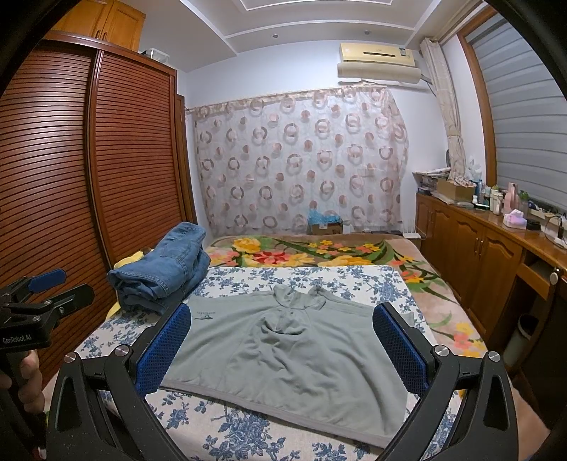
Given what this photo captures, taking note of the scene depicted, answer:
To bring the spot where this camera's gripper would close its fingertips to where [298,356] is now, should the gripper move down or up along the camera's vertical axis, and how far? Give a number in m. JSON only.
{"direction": "down", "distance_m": 0.087}

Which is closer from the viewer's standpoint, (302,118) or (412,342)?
(412,342)

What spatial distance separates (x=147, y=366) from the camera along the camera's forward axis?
2.42 inches

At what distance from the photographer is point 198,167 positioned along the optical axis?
7.786ft

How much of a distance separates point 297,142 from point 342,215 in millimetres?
862

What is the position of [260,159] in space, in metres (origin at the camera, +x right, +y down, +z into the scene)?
(-0.196, -0.873, 2.204)

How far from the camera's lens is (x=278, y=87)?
6.364 feet

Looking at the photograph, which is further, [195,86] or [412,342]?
[195,86]

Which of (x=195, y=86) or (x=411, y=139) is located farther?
(x=195, y=86)

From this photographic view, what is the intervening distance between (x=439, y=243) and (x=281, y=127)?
1859mm

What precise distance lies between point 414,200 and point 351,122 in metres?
1.001

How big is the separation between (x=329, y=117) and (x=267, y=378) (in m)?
2.286

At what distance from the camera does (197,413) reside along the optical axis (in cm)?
15.3

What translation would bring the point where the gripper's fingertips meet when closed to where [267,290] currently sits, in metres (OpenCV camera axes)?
(-0.022, 0.043, 0.251)

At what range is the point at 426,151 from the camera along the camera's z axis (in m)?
1.776

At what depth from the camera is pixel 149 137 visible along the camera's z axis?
3.636 ft

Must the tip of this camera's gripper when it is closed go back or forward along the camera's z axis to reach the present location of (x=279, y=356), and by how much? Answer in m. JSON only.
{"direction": "forward", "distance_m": 0.096}

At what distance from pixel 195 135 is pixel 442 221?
2689mm

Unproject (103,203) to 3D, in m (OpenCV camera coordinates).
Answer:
(-0.865, -0.197, 0.831)

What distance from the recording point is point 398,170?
1.901 meters

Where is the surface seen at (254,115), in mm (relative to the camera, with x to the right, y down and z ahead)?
(-268, -1360, 2080)

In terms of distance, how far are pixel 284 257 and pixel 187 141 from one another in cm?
196.6

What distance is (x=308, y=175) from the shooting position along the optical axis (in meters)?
2.155

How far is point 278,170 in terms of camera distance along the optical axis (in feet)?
7.227

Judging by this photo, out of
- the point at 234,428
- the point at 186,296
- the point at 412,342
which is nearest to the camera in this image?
the point at 412,342

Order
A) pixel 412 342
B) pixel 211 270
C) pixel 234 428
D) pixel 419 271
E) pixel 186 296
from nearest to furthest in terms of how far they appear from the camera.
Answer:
pixel 412 342, pixel 234 428, pixel 186 296, pixel 211 270, pixel 419 271

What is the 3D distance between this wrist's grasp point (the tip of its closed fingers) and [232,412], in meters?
0.129
